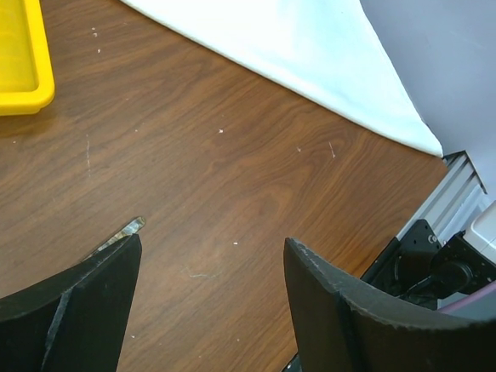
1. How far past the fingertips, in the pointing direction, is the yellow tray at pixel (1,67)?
22.3 centimetres.
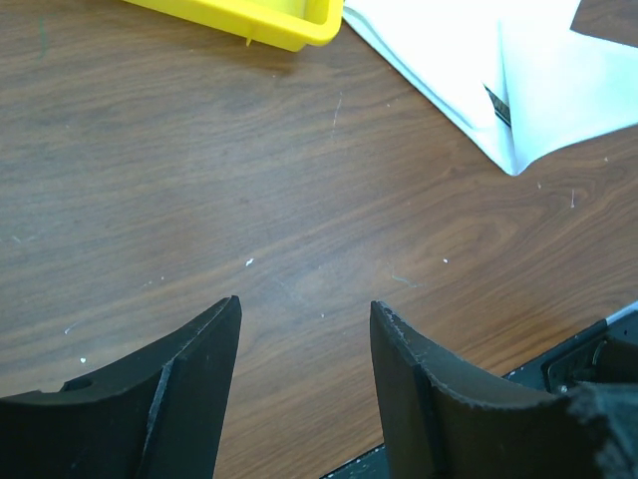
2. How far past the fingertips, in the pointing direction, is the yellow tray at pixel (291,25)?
23.2 centimetres.
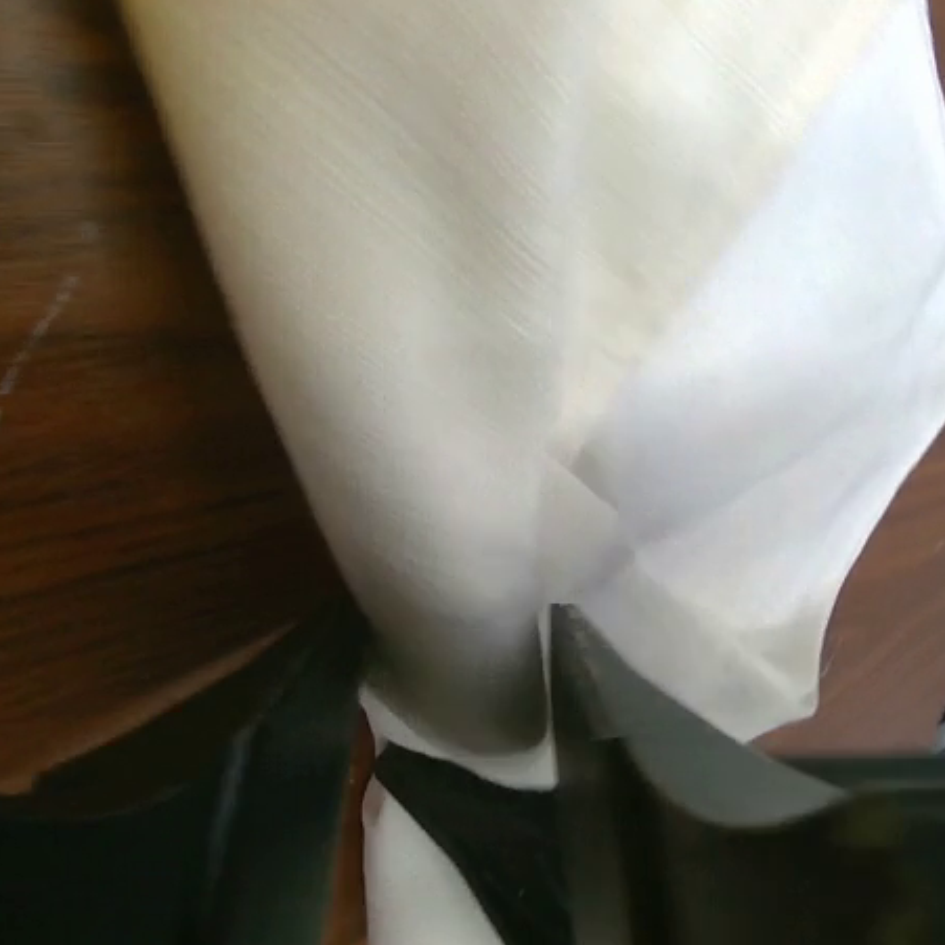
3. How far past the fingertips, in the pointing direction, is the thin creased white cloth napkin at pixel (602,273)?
5.3 centimetres.
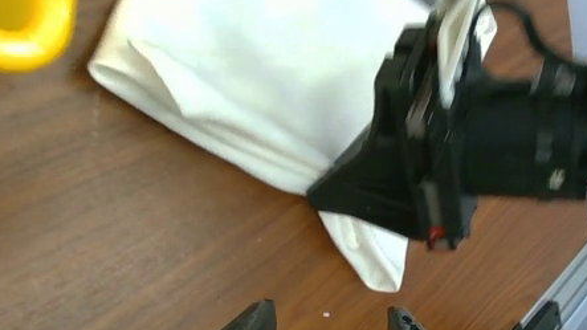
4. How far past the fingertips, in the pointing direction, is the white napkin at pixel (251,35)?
19.7 centimetres.
